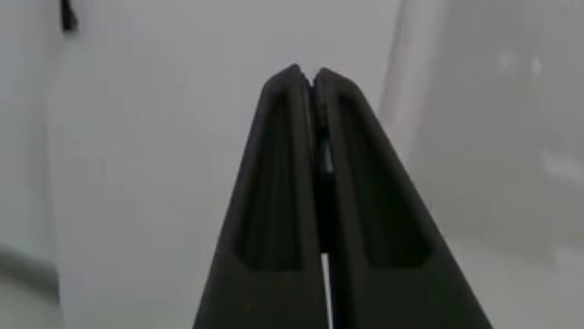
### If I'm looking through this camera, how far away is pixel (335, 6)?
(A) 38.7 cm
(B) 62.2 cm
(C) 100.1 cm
B

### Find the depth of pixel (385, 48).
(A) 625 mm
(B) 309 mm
A

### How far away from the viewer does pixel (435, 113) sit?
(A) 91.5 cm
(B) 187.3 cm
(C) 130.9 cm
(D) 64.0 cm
C

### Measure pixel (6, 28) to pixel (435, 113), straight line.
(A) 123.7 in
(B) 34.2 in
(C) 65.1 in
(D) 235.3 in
B

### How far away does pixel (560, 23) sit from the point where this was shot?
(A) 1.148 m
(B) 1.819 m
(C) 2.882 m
A

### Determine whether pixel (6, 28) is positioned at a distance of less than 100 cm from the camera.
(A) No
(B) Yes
B

